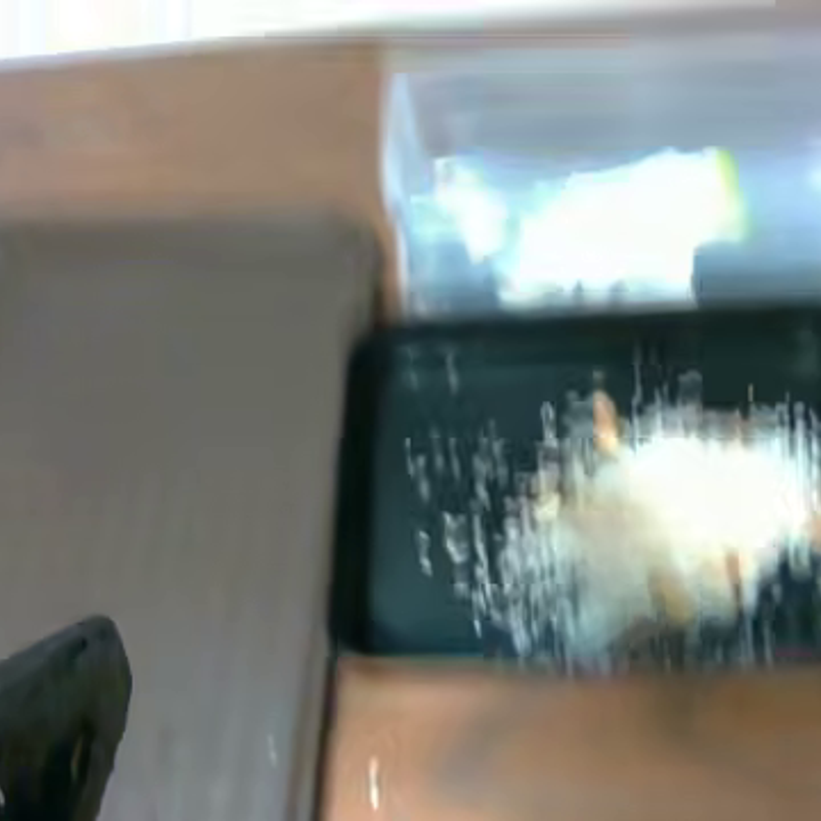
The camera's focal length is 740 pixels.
**Question:** Report the distance the black tray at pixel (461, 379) lies ahead of the fingertips along the gripper's heading.
**Answer:** 0.315 m

**Question:** what sideways move puts the gripper in line with the black tray?
**Answer:** 0.011 m left

